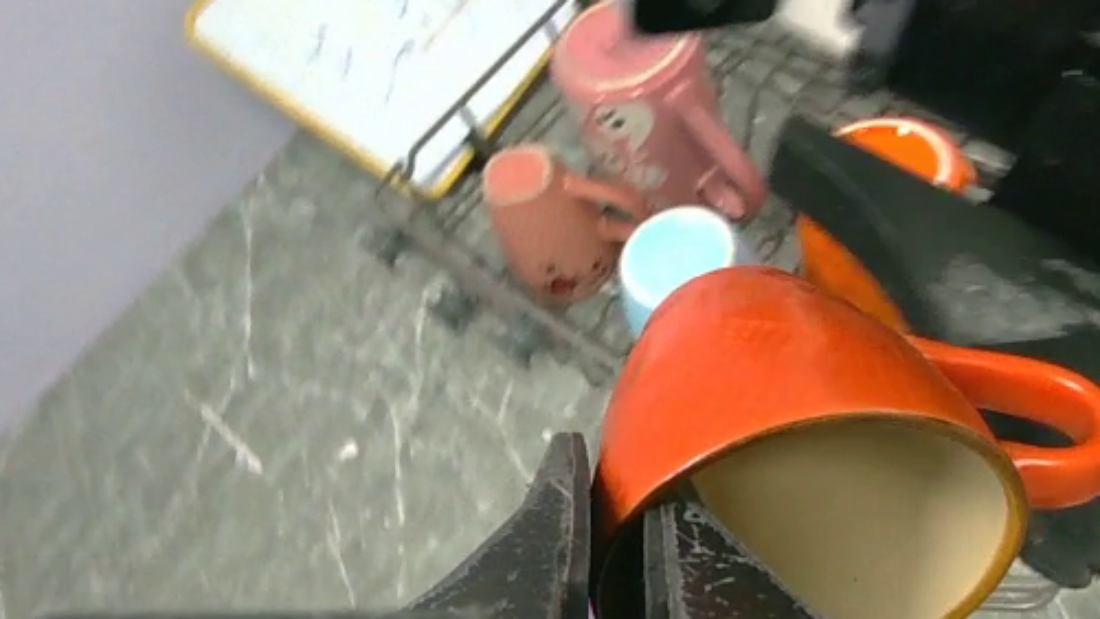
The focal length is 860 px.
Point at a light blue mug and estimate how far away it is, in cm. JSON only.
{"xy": [690, 242], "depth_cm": 41.7}
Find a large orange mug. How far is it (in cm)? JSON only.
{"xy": [802, 477], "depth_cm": 14.7}
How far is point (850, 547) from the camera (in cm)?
14.5
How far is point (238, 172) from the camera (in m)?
0.703
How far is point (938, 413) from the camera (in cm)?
11.4
